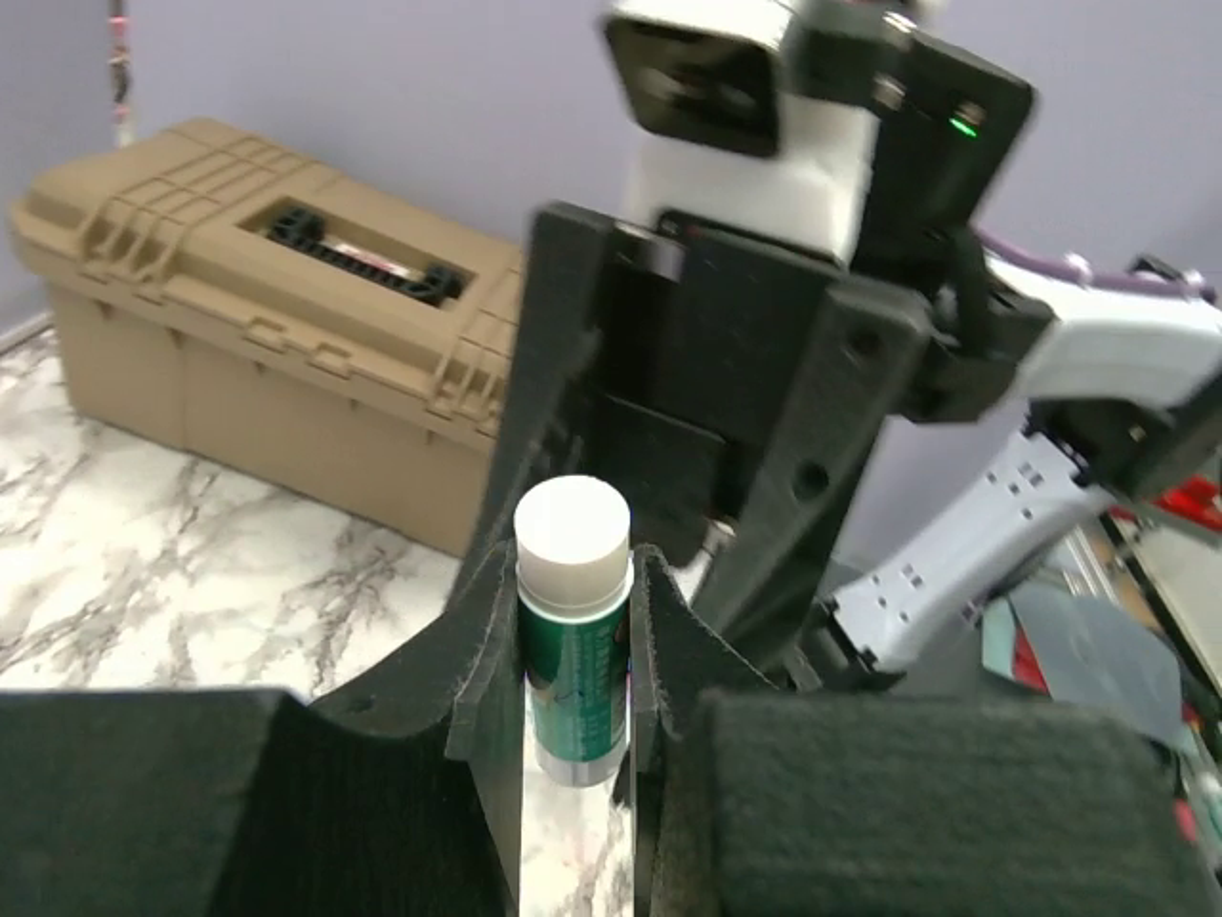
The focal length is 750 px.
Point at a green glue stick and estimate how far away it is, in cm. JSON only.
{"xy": [569, 520], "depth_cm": 11.4}
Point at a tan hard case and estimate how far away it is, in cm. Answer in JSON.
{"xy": [214, 342], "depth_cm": 54.1}
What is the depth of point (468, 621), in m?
0.100
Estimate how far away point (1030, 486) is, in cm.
48.8
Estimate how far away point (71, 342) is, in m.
0.586
